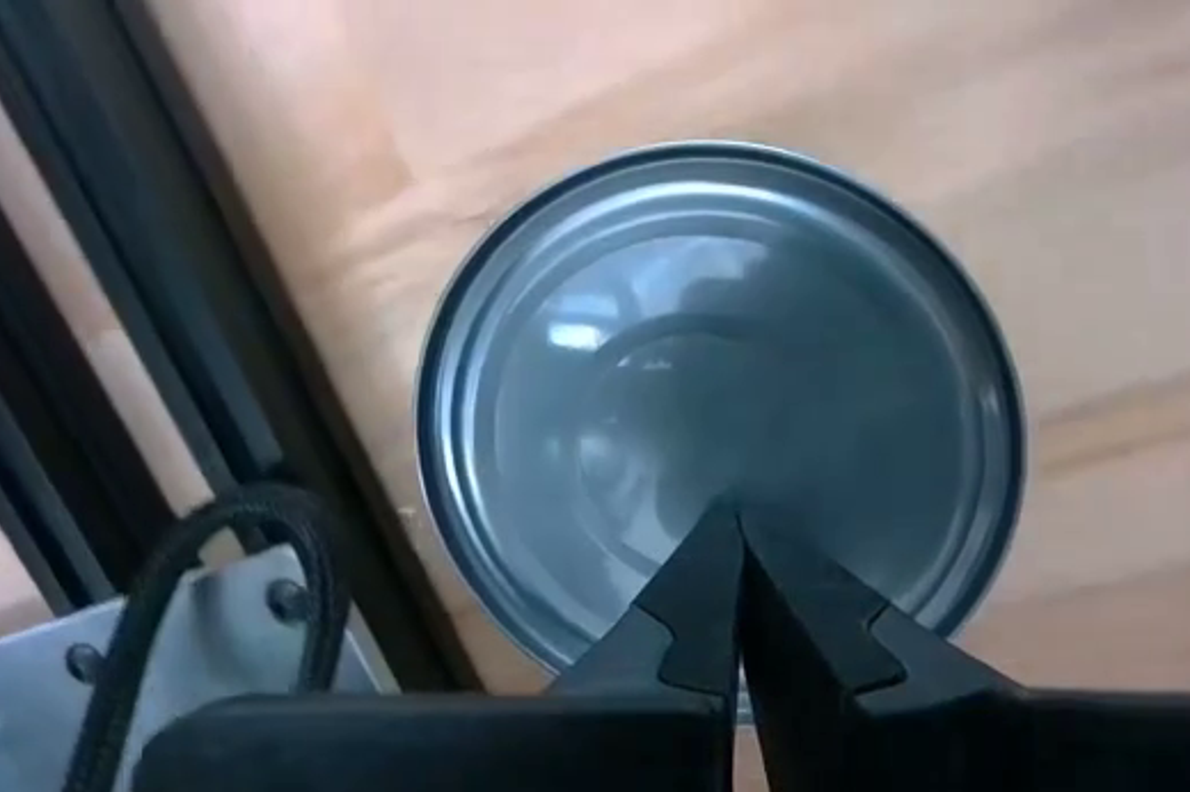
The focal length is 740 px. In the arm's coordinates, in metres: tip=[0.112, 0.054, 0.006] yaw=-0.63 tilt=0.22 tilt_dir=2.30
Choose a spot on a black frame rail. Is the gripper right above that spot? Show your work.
Black frame rail: at (152, 264)
Where the gripper would land: (760, 496)
Gap right in the image ~ -0.104 m
Gap up in the image ~ 0.039 m
Image right, in the arm's axes = (cos(yaw), sin(yaw)) = (cos(-0.63), sin(-0.63)) = (0.808, -0.589)
Image up, in the arm's axes = (-sin(yaw), cos(yaw)) = (0.589, 0.808)
Move = gap right * image right + gap up * image up = -0.104 * (0.808, -0.589) + 0.039 * (0.589, 0.808) = (-0.061, 0.093) m
Target = tip + move = (0.112, 0.054) + (-0.061, 0.093) = (0.051, 0.147) m
Distance to move = sqrt((-0.061)**2 + 0.093**2) = 0.111 m
Lined up (within 0.02 m)? 0.111 >= 0.02, so no
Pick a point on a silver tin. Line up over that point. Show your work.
Silver tin: at (719, 344)
Where the gripper would land: (760, 496)
Gap right in the image ~ -0.006 m
Gap up in the image ~ 0.028 m
Image right, in the arm's axes = (cos(yaw), sin(yaw)) = (cos(-0.63), sin(-0.63)) = (0.808, -0.589)
Image up, in the arm's axes = (-sin(yaw), cos(yaw)) = (0.589, 0.808)
Move = gap right * image right + gap up * image up = -0.006 * (0.808, -0.589) + 0.028 * (0.589, 0.808) = (0.012, 0.026) m
Target = tip + move = (0.112, 0.054) + (0.012, 0.026) = (0.124, 0.080) m
Distance to move = sqrt(0.012**2 + 0.026**2) = 0.029 m
Lined up before the move (within 0.02 m)? 0.029 >= 0.02, so no
